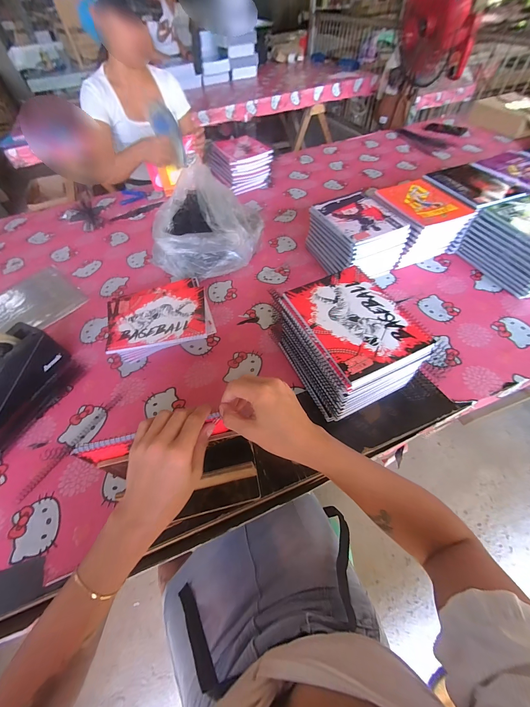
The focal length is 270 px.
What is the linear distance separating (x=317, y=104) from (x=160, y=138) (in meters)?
1.80

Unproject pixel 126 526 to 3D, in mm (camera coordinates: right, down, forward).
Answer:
(-143, 178, 277)

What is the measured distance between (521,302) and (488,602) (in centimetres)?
66.9

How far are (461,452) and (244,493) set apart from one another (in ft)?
4.44

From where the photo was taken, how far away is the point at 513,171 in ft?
2.47

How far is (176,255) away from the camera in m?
0.68

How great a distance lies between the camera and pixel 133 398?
548 millimetres

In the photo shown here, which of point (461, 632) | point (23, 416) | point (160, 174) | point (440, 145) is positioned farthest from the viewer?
point (440, 145)

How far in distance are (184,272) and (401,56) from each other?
230.9 centimetres

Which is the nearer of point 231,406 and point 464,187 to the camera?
point 231,406

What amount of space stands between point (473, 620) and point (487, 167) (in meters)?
1.05

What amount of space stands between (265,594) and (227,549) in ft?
0.41

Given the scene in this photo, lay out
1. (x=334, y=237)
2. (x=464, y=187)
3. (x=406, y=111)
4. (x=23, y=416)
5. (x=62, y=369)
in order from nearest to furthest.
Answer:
(x=23, y=416), (x=62, y=369), (x=334, y=237), (x=464, y=187), (x=406, y=111)

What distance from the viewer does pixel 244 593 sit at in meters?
0.49

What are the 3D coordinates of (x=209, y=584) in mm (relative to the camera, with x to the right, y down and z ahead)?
(-113, 466, 542)

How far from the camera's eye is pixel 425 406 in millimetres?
503

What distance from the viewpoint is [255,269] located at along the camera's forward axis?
0.76m

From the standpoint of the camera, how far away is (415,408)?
1.655ft

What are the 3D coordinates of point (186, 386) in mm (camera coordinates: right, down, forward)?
(-164, 68, 559)

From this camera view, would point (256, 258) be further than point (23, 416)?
Yes

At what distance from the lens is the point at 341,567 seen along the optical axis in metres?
0.49

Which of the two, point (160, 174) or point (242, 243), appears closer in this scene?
point (242, 243)

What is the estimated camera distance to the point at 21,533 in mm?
424
